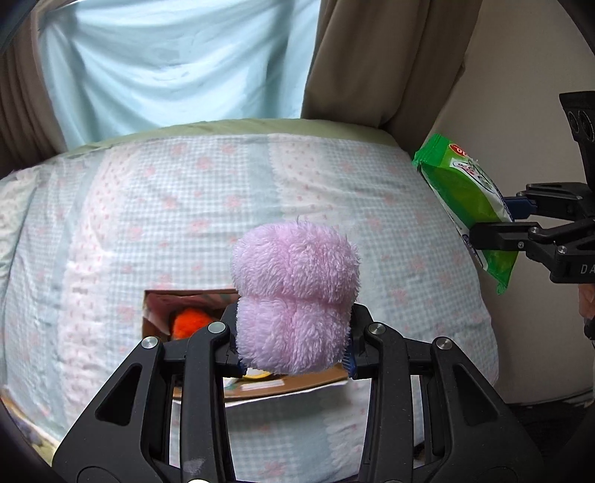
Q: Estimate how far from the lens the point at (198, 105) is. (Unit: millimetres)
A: 789mm
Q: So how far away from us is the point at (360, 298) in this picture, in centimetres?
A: 48.2cm
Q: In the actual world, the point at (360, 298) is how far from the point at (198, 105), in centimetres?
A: 91.7cm
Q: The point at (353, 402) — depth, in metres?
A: 0.350m
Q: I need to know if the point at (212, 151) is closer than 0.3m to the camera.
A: nope
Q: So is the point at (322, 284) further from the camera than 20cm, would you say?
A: nope
